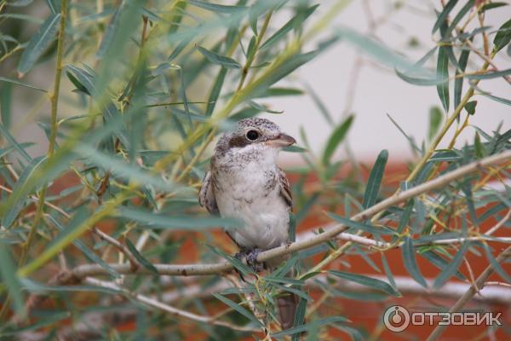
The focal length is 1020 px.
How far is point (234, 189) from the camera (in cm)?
84.6
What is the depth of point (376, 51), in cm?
48.7
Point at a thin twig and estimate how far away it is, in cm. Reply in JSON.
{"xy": [167, 306], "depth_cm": 75.9}
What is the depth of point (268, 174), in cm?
84.6
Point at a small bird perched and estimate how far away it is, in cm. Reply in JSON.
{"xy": [253, 193], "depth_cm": 84.5}
